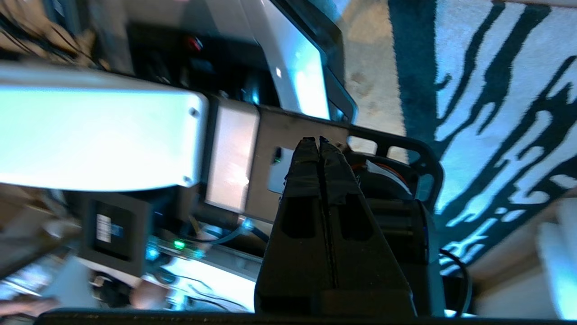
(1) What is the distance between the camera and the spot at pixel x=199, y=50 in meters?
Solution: Approximately 0.501 m.
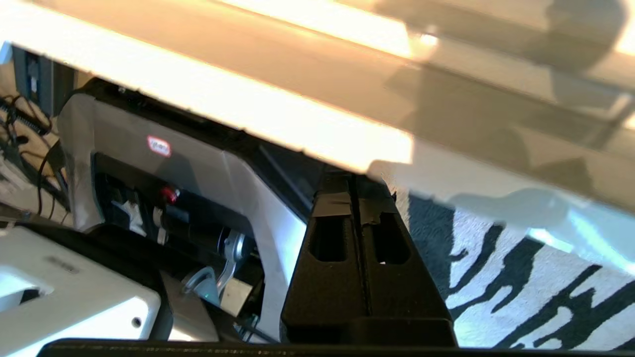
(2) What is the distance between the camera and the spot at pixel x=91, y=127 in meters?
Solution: Approximately 0.422 m.
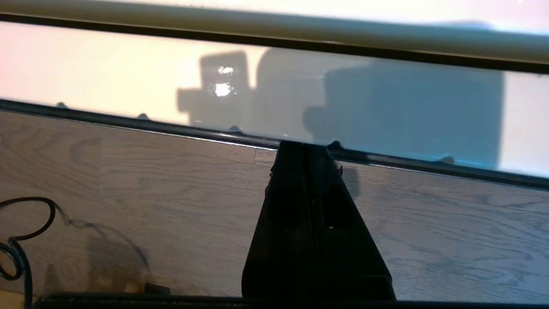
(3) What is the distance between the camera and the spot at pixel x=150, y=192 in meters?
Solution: Approximately 0.533 m.
